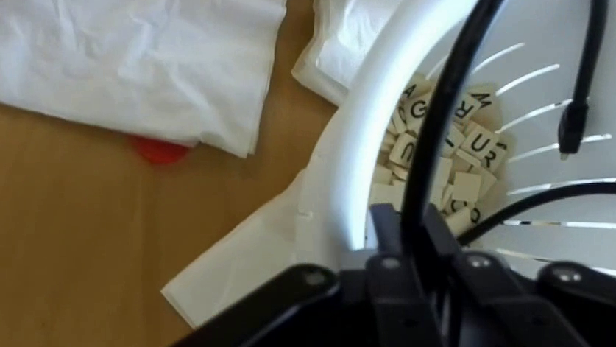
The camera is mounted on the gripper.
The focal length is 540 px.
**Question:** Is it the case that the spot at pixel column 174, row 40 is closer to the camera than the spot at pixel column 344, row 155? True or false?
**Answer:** False.

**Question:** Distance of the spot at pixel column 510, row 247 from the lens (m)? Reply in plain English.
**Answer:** Seen from the camera, the spot at pixel column 510, row 247 lies at a depth of 0.343 metres.

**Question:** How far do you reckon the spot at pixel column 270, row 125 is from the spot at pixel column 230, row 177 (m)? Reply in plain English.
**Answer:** In the real scene, the spot at pixel column 270, row 125 and the spot at pixel column 230, row 177 are separated by 0.041 metres, point to point.

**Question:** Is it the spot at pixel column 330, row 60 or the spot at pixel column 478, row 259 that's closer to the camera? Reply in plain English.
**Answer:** Between the spot at pixel column 330, row 60 and the spot at pixel column 478, row 259, the lens is nearest to the spot at pixel column 478, row 259.

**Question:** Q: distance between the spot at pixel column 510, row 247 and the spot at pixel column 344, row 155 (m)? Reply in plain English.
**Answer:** A straight line from the spot at pixel column 510, row 247 to the spot at pixel column 344, row 155 would be 0.208 metres long.

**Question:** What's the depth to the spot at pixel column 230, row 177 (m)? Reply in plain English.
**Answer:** The distance from the camera to the spot at pixel column 230, row 177 is 0.325 metres.

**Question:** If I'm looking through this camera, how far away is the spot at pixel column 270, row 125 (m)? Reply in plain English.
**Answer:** The spot at pixel column 270, row 125 sits 0.335 metres from the camera.

